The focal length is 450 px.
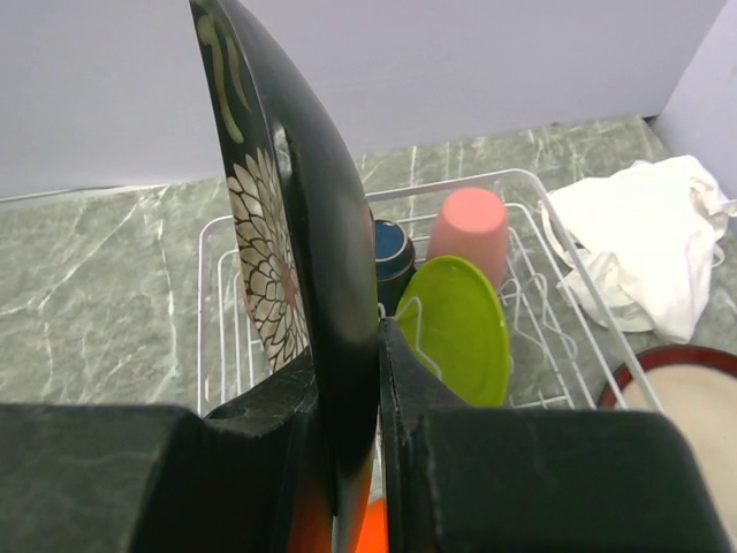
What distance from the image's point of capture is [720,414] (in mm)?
405

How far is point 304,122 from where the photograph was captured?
99mm

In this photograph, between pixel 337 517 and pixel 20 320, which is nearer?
pixel 337 517

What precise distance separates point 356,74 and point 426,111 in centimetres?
10.7

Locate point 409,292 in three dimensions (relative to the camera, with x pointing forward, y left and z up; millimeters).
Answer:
(405, -29, -16)

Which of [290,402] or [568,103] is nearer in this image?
[290,402]

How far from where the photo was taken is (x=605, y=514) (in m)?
0.029

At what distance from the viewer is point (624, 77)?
58.2cm

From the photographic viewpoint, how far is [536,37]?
20.24 inches

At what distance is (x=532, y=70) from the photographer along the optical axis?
1.808 feet

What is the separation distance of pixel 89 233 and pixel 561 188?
57.4 cm

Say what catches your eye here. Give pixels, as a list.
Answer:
- black floral square plate [278, 255]

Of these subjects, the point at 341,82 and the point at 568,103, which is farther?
the point at 568,103

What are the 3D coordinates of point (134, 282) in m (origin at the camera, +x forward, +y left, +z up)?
(0.504, 0.272, -0.010)

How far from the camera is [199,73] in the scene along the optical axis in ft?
1.581

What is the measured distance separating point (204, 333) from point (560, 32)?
515 mm

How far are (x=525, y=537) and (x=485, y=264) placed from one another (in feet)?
1.210

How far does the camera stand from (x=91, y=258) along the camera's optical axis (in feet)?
1.720
